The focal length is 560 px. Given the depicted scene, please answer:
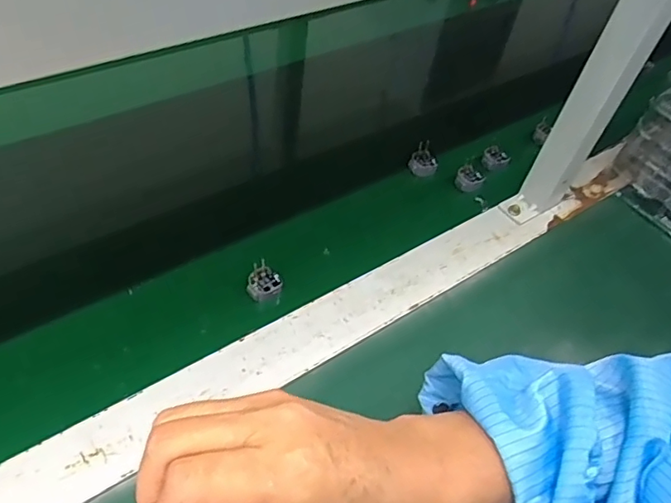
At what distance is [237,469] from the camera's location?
0.210m

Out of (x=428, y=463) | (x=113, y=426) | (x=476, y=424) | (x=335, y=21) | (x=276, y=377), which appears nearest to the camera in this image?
(x=428, y=463)

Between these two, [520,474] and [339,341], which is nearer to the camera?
[520,474]

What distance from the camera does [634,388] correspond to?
315 mm

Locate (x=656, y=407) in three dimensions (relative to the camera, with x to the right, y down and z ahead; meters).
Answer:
(0.170, 0.083, 0.302)

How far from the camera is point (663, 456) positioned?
294 millimetres

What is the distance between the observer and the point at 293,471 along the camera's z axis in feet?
0.682

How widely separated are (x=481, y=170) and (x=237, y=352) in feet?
1.056

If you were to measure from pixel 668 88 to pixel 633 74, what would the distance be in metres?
0.085

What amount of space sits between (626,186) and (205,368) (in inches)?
17.61

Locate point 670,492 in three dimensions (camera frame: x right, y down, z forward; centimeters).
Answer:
(16.9, 12.2, 28.7)

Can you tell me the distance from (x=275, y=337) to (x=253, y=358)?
0.025 metres

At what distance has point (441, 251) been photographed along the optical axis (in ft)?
1.655

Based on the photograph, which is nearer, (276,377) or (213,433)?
(213,433)

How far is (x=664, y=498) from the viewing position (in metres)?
0.288

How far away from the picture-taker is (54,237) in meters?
0.672

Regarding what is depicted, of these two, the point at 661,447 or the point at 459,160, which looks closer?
the point at 661,447

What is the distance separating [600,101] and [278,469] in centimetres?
39.5

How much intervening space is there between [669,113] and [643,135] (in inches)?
1.30

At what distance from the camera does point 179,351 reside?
42.0 cm

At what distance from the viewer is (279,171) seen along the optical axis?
0.830 meters

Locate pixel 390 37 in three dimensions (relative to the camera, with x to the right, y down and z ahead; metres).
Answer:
(0.107, -0.415, 1.102)

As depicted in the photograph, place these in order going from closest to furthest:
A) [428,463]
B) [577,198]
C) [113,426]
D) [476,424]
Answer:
[428,463]
[476,424]
[113,426]
[577,198]
